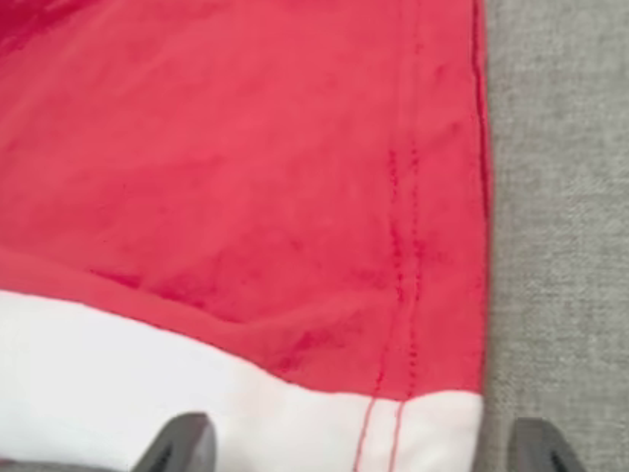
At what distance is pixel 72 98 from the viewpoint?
201mm

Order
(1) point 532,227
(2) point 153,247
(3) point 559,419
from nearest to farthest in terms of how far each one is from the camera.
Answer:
(3) point 559,419
(1) point 532,227
(2) point 153,247

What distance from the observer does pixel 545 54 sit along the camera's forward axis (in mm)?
161

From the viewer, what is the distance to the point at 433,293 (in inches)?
5.02

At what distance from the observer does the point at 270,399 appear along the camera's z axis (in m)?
0.12

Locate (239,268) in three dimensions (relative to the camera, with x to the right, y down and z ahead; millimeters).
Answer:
(-15, 7, 147)

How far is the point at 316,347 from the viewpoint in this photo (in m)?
0.13

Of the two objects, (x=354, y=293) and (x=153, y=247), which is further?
(x=153, y=247)

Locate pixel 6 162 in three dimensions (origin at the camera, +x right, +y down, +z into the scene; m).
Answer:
(-0.076, -0.017, 0.196)

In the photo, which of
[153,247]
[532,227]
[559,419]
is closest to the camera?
[559,419]

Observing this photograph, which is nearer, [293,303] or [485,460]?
[485,460]

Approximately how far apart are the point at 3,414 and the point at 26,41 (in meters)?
0.13

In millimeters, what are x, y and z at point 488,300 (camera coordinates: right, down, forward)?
(30, 11, 127)

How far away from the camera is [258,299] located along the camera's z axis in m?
0.14

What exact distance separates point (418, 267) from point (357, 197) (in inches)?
0.89

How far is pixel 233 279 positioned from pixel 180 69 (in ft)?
0.23

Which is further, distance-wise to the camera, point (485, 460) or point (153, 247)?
point (153, 247)

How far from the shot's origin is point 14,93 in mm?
217

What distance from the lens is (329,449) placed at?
0.12 meters

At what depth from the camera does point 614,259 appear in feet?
0.40

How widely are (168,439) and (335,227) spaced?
0.196 ft
